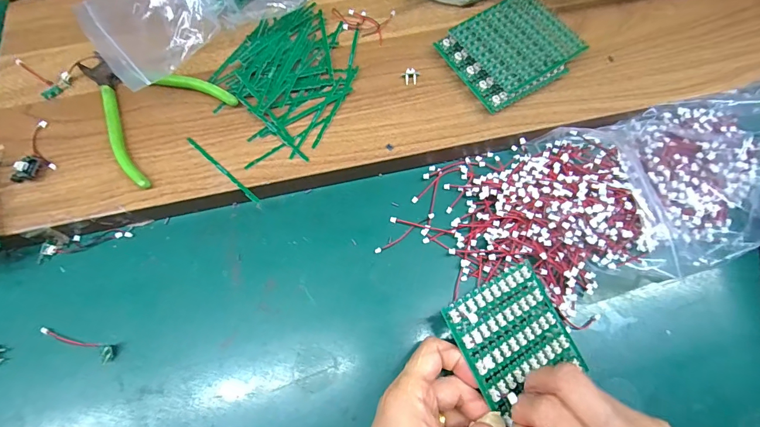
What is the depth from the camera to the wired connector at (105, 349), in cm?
29.7
